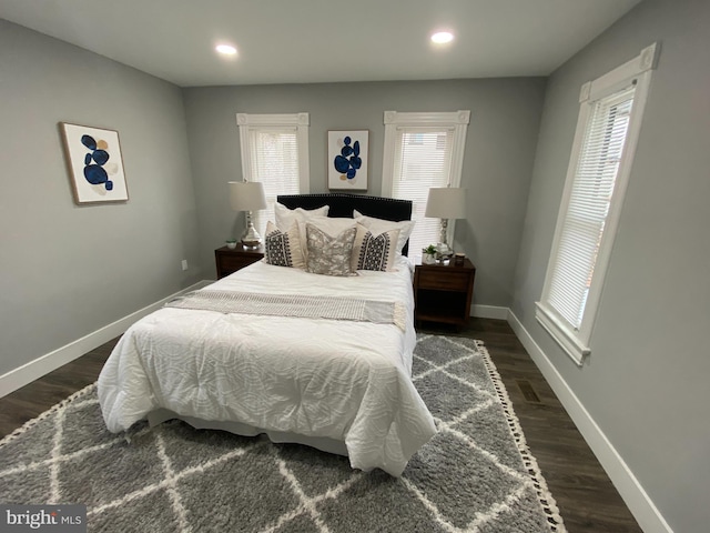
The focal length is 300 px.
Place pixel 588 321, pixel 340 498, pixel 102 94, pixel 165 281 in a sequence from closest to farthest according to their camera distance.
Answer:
pixel 340 498, pixel 588 321, pixel 102 94, pixel 165 281

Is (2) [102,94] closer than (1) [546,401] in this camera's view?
No

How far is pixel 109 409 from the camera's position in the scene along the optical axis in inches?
66.5

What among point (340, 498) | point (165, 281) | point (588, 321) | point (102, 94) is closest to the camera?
point (340, 498)

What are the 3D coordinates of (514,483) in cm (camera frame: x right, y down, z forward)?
(80, 109, 152)

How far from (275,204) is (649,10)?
3.00m

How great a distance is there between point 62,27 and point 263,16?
56.6 inches

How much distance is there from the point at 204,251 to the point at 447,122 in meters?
3.24

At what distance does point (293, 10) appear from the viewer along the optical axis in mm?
1809

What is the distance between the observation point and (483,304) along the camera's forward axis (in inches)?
136

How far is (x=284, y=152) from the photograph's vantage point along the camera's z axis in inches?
135

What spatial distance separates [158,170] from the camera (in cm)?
319

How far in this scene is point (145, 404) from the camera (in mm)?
1673

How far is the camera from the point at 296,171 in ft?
11.3

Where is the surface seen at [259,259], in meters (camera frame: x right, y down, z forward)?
(-1.03, -0.08, 3.24)

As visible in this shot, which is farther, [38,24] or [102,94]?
[102,94]

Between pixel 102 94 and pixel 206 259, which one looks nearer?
pixel 102 94

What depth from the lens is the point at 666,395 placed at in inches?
50.6

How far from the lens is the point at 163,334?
5.31ft

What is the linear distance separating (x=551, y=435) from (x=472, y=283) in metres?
1.38

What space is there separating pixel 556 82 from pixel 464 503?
126 inches

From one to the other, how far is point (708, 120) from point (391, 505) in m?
2.11

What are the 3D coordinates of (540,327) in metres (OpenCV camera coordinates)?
(1.57, 0.51, 2.55)
